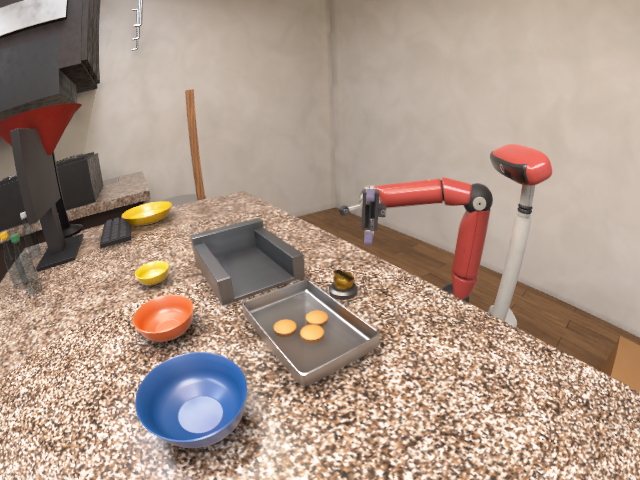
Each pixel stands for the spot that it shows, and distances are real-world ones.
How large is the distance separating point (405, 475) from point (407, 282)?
0.435m

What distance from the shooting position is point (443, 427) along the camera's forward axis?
319mm

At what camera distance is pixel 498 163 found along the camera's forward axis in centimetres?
69.6

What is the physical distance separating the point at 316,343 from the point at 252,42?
10.949 feet

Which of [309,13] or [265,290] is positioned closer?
[265,290]

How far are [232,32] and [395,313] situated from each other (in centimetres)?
328.8

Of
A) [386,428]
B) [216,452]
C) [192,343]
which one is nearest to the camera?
[216,452]

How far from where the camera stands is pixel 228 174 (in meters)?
3.169

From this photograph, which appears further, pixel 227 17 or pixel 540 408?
pixel 227 17

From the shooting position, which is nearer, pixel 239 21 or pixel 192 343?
pixel 192 343

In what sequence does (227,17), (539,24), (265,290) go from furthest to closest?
(227,17) > (539,24) > (265,290)

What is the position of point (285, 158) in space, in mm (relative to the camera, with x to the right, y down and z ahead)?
(-405, -958, 3503)

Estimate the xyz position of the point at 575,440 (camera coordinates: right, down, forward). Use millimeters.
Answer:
(339, 266, 242)

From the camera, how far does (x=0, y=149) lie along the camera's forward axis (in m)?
1.641

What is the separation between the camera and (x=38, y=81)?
108.0 cm

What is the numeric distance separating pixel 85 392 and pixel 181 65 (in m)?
3.065

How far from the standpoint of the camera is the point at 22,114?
57.6 cm

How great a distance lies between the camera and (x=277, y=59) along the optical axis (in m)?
3.016

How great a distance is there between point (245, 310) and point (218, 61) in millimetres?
3043

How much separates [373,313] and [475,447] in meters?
0.313

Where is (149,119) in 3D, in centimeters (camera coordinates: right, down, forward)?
(-165.0, -116.6, 249.5)

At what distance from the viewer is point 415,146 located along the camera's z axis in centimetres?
279.1

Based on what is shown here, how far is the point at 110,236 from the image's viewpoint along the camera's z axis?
3.033ft
